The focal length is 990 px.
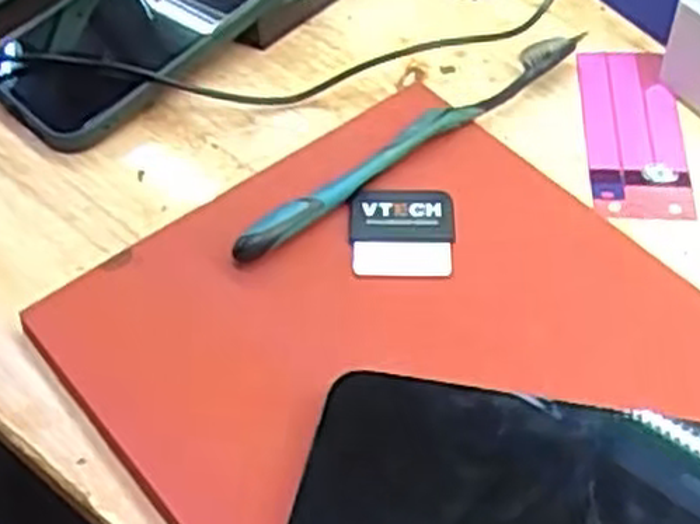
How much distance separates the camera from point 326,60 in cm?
45.7

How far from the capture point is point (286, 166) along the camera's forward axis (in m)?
0.405

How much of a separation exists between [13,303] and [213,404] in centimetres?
9.5

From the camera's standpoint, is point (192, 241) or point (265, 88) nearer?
point (192, 241)

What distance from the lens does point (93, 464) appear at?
33.0 centimetres

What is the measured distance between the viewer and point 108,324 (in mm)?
356

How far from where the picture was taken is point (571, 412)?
31.4 centimetres

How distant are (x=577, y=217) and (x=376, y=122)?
0.095 m

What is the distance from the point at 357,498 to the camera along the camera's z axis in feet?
0.993

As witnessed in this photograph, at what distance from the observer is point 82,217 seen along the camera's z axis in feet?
1.301

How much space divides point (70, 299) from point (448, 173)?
6.01 inches

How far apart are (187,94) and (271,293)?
11.3 centimetres

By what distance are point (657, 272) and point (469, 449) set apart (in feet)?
0.354

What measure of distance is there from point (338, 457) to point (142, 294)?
104 millimetres

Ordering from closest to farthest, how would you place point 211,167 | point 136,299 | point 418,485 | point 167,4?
point 418,485 → point 136,299 → point 211,167 → point 167,4

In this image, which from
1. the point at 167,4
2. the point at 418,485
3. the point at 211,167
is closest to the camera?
the point at 418,485

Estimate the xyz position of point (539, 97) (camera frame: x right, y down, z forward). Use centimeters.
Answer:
(8.4, -7.4, 43.7)

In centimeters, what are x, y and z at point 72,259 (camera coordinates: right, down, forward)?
(-10.6, -0.1, 38.2)

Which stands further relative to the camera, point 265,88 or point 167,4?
point 167,4

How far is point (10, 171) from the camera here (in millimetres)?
411

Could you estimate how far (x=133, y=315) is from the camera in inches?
14.19

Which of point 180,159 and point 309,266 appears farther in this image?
point 180,159

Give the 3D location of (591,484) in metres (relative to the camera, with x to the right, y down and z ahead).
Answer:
(0.073, 0.068, 0.297)
